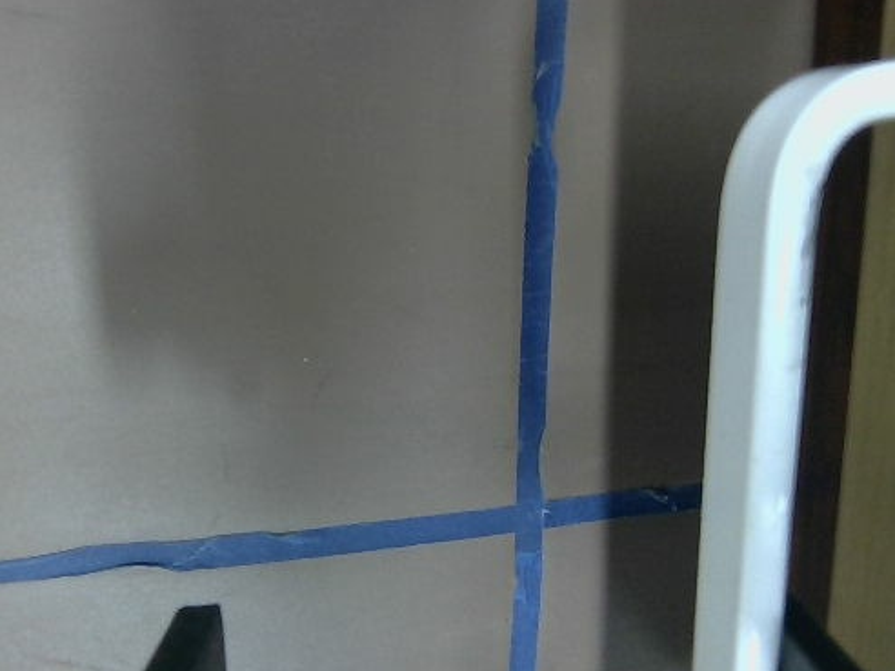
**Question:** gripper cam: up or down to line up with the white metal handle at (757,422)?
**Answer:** up

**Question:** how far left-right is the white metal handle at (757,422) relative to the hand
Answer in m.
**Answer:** right 0.052 m

